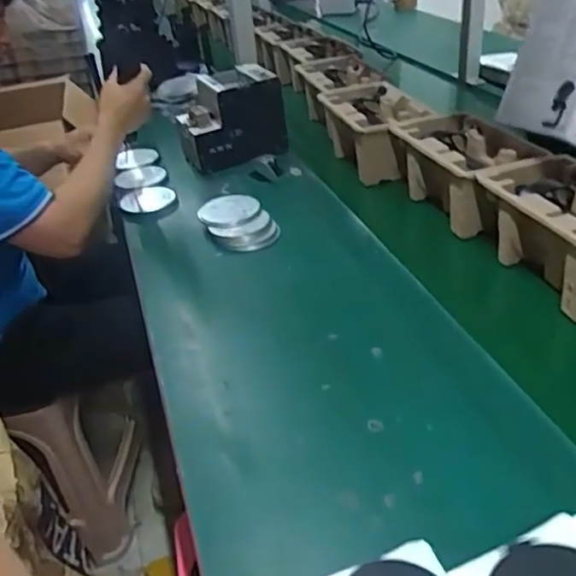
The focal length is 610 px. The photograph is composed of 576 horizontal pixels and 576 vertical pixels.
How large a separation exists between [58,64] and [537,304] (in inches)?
72.38

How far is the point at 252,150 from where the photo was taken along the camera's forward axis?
1.138 metres

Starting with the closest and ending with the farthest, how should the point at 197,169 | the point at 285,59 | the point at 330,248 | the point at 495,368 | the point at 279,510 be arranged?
the point at 279,510 → the point at 495,368 → the point at 330,248 → the point at 197,169 → the point at 285,59

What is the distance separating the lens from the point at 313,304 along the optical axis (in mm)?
782

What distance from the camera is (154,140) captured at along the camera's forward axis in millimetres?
1247

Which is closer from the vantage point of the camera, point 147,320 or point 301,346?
point 301,346

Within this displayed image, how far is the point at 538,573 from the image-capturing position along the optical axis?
1.373ft

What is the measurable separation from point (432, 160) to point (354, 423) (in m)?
0.433

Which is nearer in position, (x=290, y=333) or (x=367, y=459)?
(x=367, y=459)

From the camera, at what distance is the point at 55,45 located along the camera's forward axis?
202.2cm

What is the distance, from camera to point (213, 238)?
0.930 metres

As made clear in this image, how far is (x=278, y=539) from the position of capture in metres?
0.510

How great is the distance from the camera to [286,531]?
20.27 inches

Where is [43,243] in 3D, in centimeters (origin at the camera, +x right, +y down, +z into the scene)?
(-37.7, -6.8, 93.4)

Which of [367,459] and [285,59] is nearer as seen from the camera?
[367,459]

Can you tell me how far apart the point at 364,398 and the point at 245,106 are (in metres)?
0.701

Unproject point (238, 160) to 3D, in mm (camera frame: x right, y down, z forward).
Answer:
(-93, -241, 1144)

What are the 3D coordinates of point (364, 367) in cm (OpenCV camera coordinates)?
(8.5, 8.9, 67.3)

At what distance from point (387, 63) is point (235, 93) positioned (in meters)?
0.868

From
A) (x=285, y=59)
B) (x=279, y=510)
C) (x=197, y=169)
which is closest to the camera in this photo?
(x=279, y=510)

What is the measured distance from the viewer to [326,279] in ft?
2.703

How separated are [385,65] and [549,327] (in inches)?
51.50

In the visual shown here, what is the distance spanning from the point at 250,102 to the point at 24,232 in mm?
479
